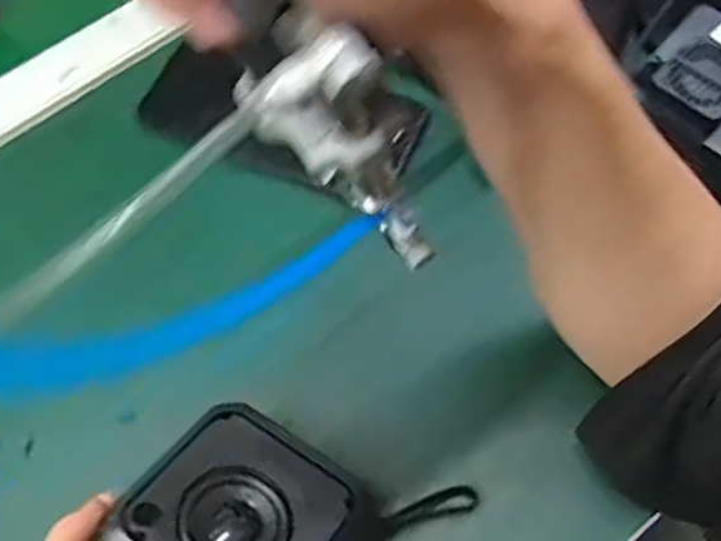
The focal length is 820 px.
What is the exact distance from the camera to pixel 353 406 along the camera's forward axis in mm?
411

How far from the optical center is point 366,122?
22.9 cm

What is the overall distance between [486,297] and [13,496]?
24.9 cm

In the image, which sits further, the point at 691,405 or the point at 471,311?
the point at 471,311

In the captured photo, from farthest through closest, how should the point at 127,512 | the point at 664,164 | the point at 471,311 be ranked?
the point at 471,311, the point at 127,512, the point at 664,164

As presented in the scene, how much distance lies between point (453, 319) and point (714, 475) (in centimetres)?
13.3

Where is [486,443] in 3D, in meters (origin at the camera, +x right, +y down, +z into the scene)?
(0.062, 0.086, 0.402)

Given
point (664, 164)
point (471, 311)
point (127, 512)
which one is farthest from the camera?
point (471, 311)

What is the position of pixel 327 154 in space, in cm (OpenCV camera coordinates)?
(-0.9, -3.3, 23.5)

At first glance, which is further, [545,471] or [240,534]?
[545,471]

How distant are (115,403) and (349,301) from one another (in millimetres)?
129

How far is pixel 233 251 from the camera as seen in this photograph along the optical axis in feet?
1.355

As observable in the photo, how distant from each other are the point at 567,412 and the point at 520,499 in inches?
1.97

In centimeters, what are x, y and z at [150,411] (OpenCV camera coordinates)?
(-10.4, 7.0, 41.7)

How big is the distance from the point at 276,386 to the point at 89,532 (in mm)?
120

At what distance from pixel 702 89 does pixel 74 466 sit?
0.368m

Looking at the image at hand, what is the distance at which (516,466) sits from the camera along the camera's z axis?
40.1cm

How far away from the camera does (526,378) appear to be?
0.392 meters

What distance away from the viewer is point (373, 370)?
0.408 m

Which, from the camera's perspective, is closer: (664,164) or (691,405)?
(664,164)

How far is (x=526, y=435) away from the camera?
39.7 centimetres

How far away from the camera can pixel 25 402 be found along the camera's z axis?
16.79 inches

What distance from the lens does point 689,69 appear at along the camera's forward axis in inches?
16.41
